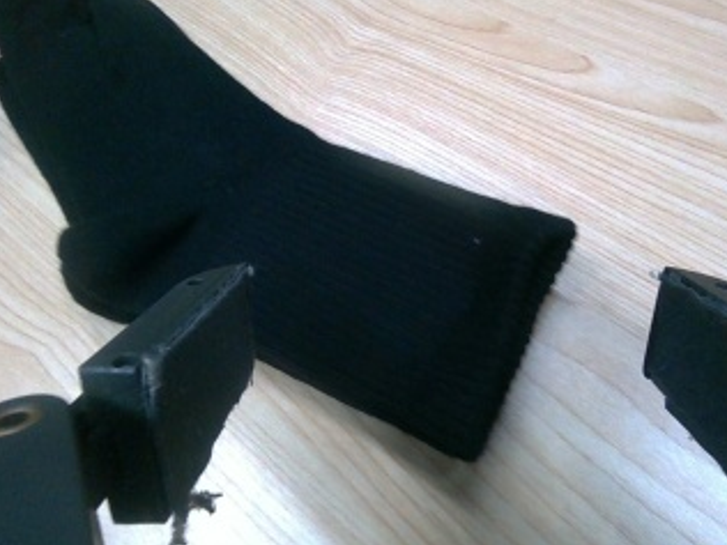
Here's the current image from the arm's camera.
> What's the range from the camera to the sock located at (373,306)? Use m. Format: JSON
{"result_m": 0.148}
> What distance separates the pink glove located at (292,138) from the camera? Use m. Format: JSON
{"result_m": null}
